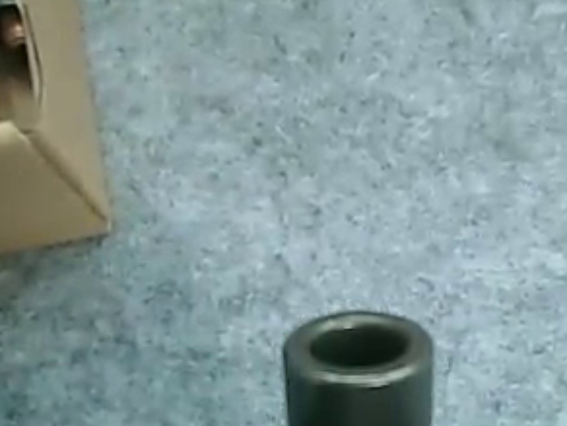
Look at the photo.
Report the depth value at the sleeve near x=358, y=417. (in m) Roughly is fine. Tell me briefly. The sleeve near x=358, y=417 sits about 0.10 m away.
What's the camera's distance to the spot at pixel x=309, y=399, in m? Roughly is fine. Tell me briefly. Roughly 0.10 m from the viewpoint.
Please report the distance between the lens and the spot at pixel x=84, y=156. (in m) Roughly is fine. Tell me briefly. About 0.20 m.
What's the 3D distance the spot at pixel x=498, y=152 to the sleeve near x=358, y=417, in m? Roughly is fine. Tell me briefly. They're about 0.12 m apart.
